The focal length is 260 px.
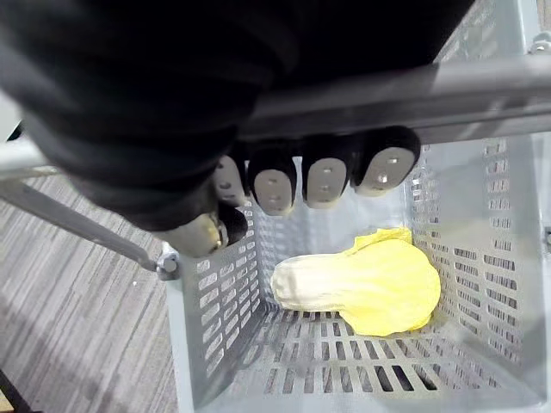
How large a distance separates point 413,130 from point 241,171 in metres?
0.053

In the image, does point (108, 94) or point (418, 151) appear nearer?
point (108, 94)

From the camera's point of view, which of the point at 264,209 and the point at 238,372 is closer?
the point at 264,209

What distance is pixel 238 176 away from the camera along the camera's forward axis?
86 mm

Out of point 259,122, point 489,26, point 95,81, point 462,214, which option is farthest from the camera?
point 462,214

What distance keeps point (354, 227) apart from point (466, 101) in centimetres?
32.2

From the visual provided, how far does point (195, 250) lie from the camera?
0.320ft

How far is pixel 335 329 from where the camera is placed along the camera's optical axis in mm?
293

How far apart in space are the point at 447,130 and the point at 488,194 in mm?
156

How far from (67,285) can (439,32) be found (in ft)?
4.423

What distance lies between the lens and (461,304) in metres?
0.244

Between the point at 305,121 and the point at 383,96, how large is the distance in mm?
20

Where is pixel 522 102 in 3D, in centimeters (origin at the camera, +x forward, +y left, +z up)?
(6.2, -6.2, 2.8)

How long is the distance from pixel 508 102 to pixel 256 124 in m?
0.063

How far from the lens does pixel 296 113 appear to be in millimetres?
70

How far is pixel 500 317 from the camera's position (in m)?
0.191

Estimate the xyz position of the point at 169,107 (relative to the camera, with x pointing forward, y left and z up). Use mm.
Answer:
(49, 19, 20)

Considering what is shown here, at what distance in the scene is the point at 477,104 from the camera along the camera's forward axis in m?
0.064

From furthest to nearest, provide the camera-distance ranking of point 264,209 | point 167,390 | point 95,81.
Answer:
1. point 167,390
2. point 264,209
3. point 95,81

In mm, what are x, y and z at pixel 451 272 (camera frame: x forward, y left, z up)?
(257, -181, -55)

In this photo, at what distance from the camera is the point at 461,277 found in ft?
0.794

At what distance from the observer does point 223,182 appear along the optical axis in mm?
89

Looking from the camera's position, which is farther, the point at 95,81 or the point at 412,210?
the point at 412,210
